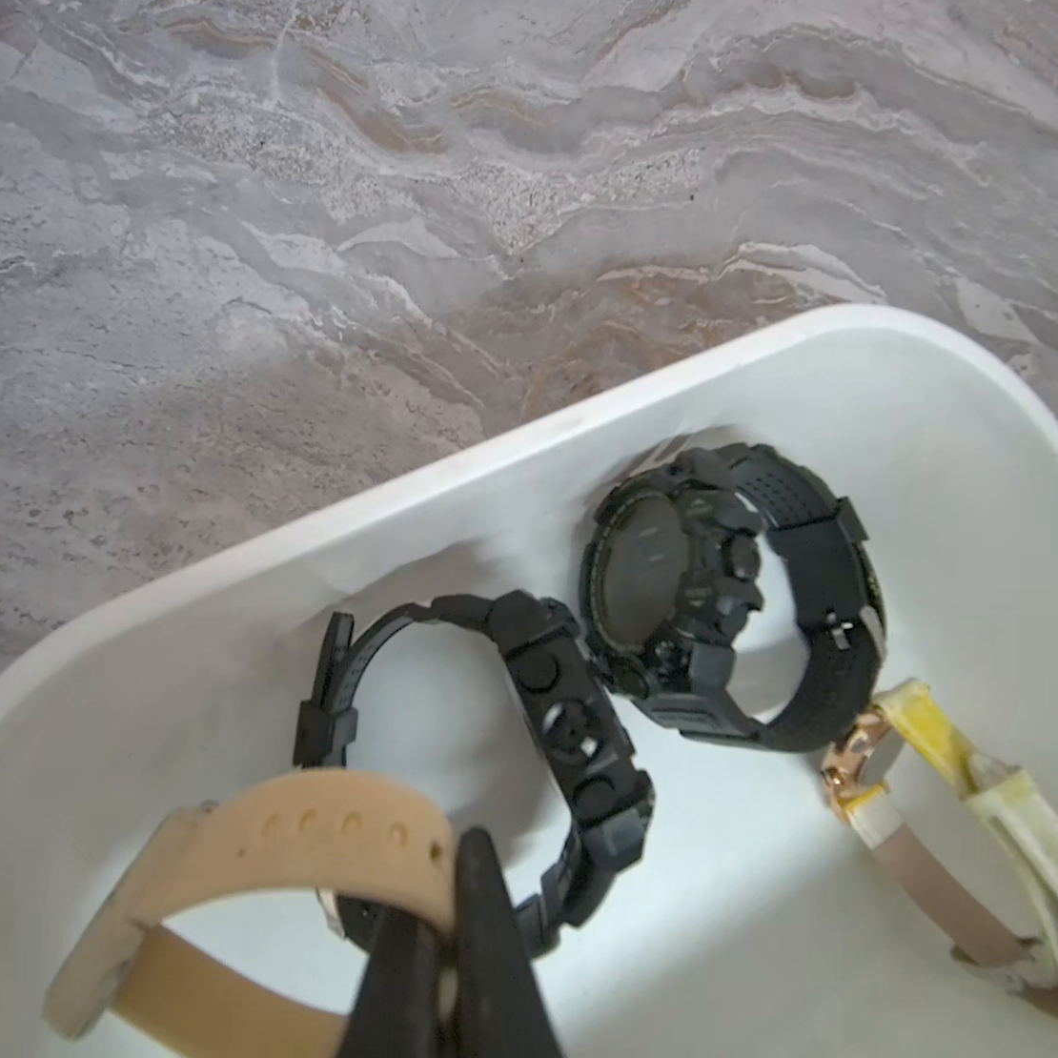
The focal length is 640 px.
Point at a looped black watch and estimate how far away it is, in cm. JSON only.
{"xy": [671, 595], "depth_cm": 13.9}
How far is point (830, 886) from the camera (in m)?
0.169
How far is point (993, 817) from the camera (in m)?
0.139
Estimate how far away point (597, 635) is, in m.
0.159
